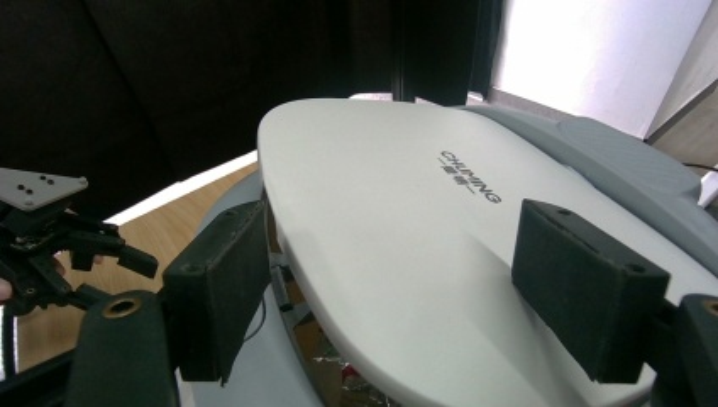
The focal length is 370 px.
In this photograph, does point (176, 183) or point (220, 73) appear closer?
point (220, 73)

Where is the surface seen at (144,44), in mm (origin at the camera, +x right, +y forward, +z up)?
(-633, 1086, 474)

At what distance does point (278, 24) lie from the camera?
50.97 inches

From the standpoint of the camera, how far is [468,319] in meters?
0.092

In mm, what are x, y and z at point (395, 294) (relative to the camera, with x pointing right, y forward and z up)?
(10, 96, -23)

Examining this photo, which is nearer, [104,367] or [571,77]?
[104,367]

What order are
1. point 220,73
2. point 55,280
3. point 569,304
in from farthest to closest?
point 220,73 > point 55,280 > point 569,304

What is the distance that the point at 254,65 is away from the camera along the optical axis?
4.322ft

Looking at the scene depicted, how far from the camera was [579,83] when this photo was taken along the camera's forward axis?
1.551 m

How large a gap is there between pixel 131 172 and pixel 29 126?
290 mm

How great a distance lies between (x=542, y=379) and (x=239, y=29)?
1.370 m

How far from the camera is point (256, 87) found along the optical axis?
136.3 centimetres

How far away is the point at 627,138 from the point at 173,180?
56.27 inches

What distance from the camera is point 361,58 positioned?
155.8 cm

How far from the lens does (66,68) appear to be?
100.6cm

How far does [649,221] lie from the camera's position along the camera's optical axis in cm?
14.6

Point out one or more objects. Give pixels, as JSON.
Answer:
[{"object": "lid", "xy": [407, 195]}]

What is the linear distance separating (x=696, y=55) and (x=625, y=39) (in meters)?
0.260
